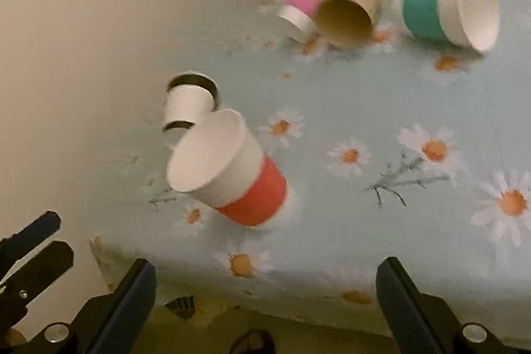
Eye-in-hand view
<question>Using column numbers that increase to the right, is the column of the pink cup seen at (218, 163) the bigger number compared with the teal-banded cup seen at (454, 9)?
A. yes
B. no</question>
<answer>B.</answer>
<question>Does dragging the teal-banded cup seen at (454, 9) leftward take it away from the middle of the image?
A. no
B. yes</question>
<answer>A.</answer>
